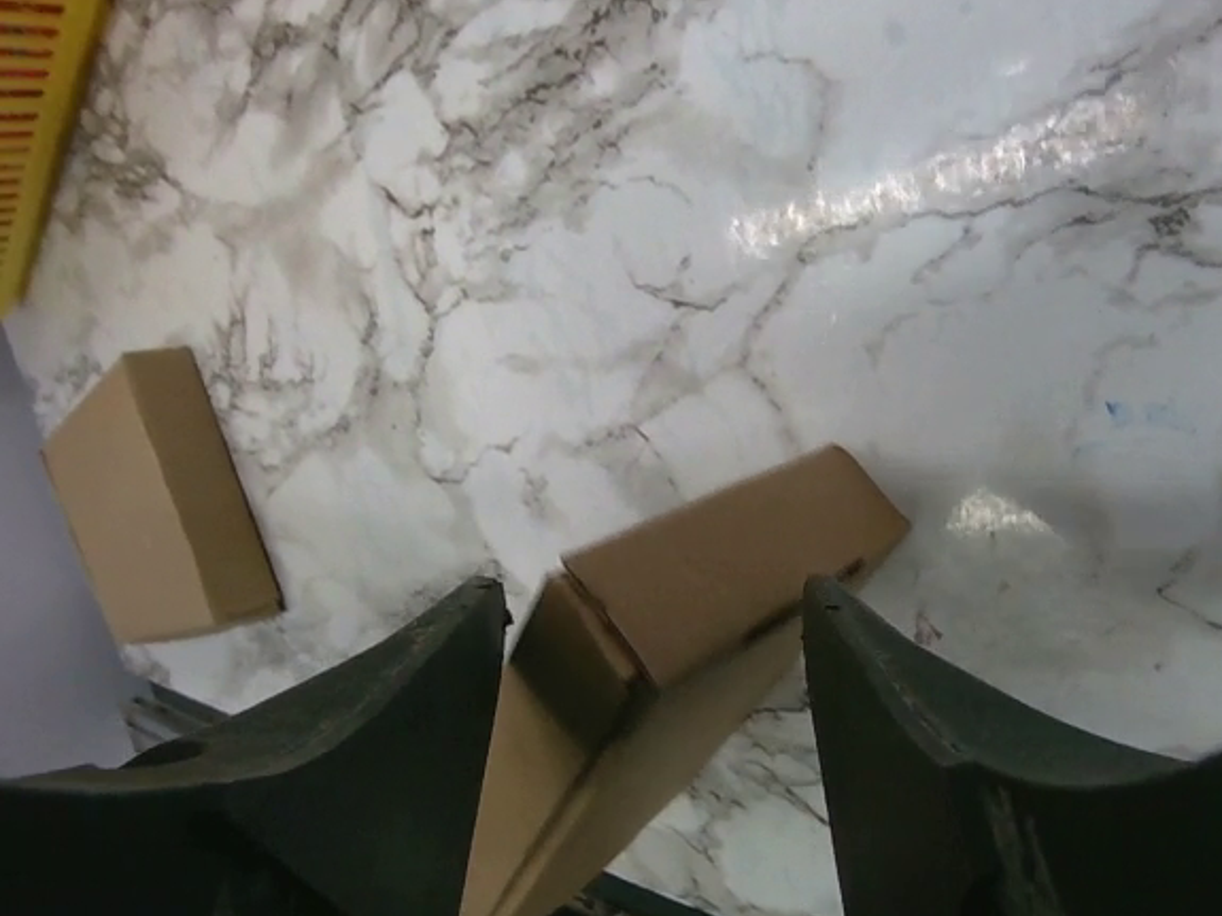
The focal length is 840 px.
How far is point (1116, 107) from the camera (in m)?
0.138
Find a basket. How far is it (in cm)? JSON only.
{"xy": [54, 11], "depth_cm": 33.9}
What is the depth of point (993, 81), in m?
0.148
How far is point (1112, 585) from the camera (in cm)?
15.9
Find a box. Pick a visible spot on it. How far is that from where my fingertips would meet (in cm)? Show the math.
Where the fingertips would meet: pixel (651, 595), depth ≈ 14.9 cm
Box: pixel (139, 460), depth ≈ 39.6 cm
Forward = object depth - fingertip depth = 39.6 - 14.9 = 24.7 cm
Right of the fingertips ≈ -25.6 cm
Down from the fingertips ≈ -3.1 cm
Straight-line distance = √(forward² + right² + down²) = √(24.7² + (-25.6)² + (-3.1)²) = 35.7 cm
